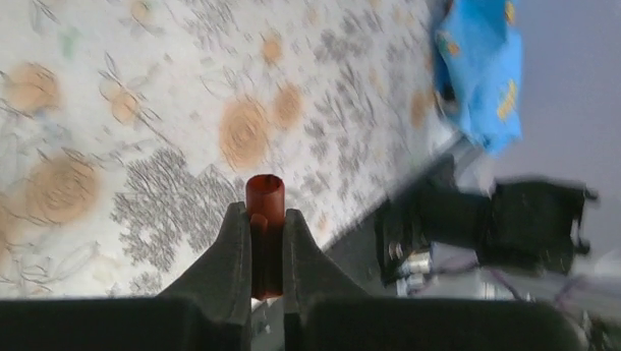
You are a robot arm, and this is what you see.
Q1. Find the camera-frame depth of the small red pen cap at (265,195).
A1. 0.120 meters

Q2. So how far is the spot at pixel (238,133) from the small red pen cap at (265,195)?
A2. 0.128 meters

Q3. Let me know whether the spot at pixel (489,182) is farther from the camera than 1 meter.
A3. No

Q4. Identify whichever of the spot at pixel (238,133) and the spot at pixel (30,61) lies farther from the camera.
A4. The spot at pixel (238,133)

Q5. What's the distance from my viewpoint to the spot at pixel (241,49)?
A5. 0.236 meters

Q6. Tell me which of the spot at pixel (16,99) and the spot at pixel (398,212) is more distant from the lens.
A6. The spot at pixel (398,212)

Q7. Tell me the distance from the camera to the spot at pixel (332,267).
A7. 0.095 meters

